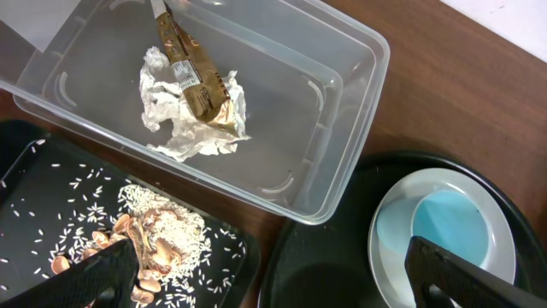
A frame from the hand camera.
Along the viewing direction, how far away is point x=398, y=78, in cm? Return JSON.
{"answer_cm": 38}
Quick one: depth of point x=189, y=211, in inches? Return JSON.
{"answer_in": 11}
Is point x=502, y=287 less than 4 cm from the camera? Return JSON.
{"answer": false}
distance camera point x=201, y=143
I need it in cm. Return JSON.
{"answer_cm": 26}
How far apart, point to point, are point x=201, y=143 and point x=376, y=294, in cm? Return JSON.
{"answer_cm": 26}
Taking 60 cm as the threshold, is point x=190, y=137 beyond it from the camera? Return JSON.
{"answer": false}
